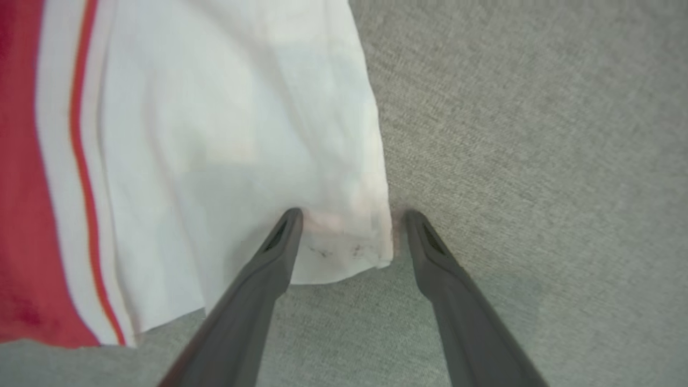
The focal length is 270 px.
In this image, the depth of the spot at column 283, row 108 is roughly 8.5cm.
The distance of the spot at column 388, row 249 from the spot at column 56, row 117 is about 12.2cm.
The spot at column 89, row 277 lies at a distance from the spot at column 293, row 59 of about 11.1cm.
The depth of the spot at column 56, row 117 is 8.3cm.
